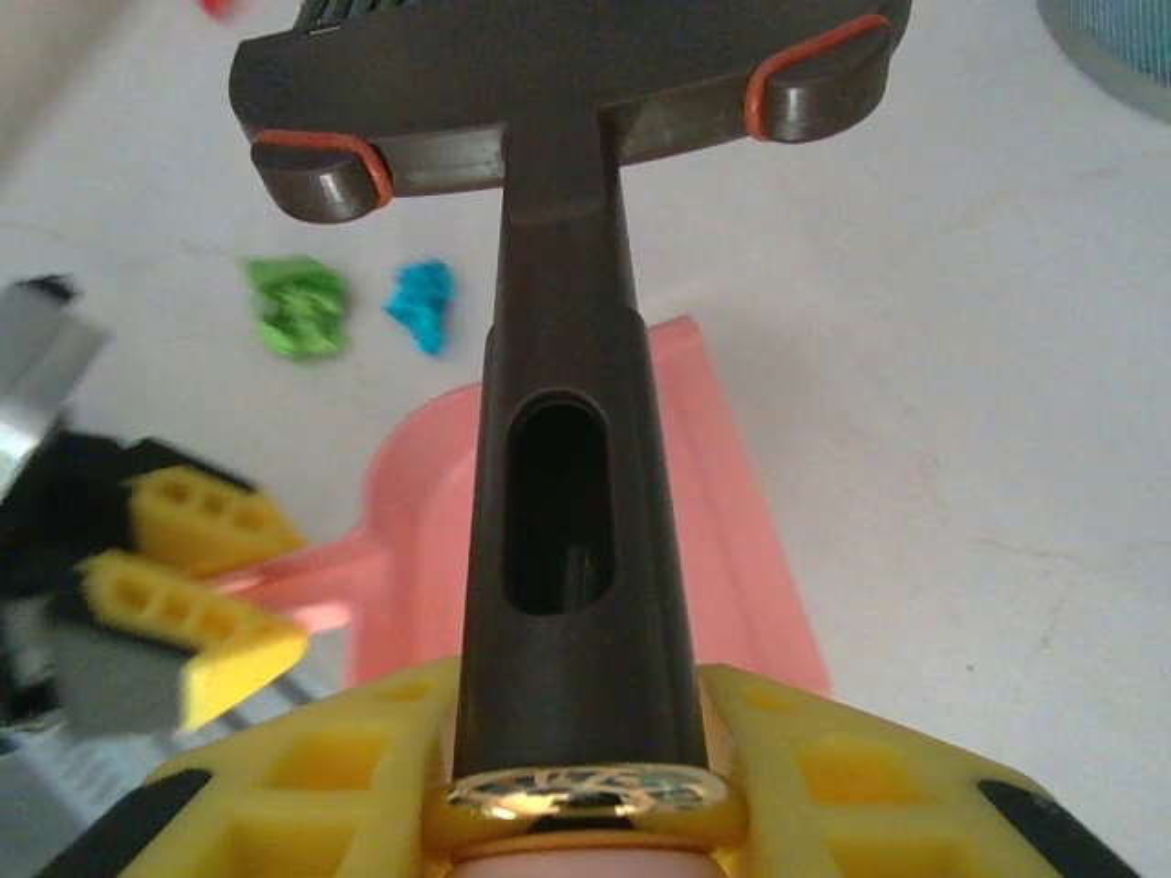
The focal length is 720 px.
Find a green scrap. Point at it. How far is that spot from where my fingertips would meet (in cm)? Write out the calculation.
Where the fingertips would meet: at (592, 696), depth ≈ 9.4 cm
Green scrap: at (299, 293), depth ≈ 37.6 cm
Forward = object depth - fingertip depth = 37.6 - 9.4 = 28.2 cm
Right of the fingertips ≈ -15.0 cm
Down from the fingertips ≈ -11.0 cm
Total distance = √(forward² + right² + down²) = √(28.2² + (-15.0)² + (-11.0)²) = 33.8 cm
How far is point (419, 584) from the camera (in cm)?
24.3
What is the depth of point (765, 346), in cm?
33.9
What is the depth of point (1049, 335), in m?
0.31
